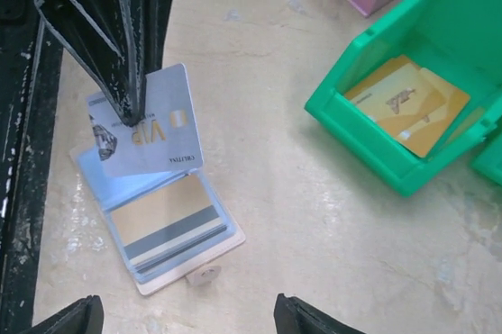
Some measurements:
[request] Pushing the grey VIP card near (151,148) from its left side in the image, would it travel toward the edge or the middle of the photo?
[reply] The middle.
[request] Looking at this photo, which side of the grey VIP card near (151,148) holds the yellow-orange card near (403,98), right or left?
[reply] Right.
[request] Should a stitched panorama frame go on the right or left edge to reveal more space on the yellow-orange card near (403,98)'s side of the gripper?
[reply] Right.
